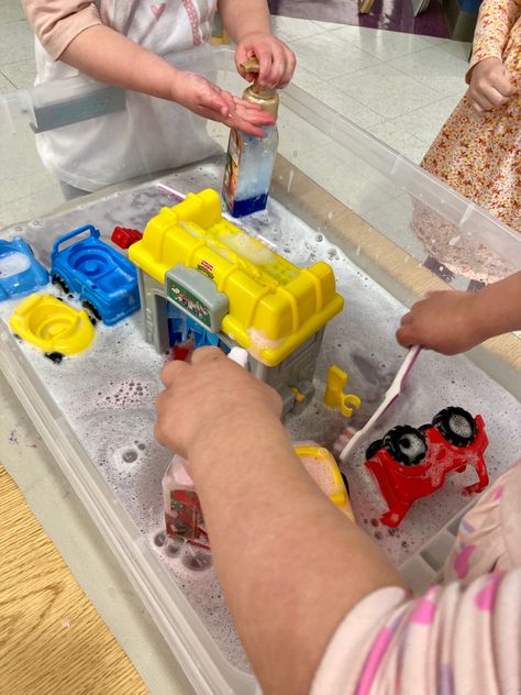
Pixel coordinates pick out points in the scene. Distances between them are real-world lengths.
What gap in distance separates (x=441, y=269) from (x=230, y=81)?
1.30ft

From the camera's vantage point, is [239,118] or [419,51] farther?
[419,51]

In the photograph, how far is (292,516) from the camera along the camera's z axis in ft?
0.88

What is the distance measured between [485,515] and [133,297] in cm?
46

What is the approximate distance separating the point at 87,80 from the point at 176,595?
569 millimetres

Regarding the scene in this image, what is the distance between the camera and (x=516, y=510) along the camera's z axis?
1.06 feet

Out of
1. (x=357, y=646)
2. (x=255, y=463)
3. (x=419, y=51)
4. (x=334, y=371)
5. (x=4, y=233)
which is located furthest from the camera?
(x=419, y=51)

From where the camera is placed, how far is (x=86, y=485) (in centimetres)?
53

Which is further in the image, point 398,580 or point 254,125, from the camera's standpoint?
point 254,125

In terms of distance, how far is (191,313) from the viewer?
52 centimetres

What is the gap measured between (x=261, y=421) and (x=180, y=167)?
0.65 metres

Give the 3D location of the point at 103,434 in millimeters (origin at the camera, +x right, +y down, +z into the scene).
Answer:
(-158, 88, 576)

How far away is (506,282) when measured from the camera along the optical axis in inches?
19.3

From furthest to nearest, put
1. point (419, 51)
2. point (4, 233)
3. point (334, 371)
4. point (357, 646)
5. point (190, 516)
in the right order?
point (419, 51) > point (4, 233) > point (334, 371) > point (190, 516) > point (357, 646)

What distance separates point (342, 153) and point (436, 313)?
315 mm

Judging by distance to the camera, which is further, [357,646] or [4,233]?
[4,233]

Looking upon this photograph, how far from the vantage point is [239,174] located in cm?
74

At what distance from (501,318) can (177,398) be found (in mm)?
294

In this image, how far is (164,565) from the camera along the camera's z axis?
49cm

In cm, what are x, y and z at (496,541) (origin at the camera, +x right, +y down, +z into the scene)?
(14, 11, 33)

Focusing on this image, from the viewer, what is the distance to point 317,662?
235mm

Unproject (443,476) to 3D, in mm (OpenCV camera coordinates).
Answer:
(172, 121, 535)

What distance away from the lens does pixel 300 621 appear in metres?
0.24
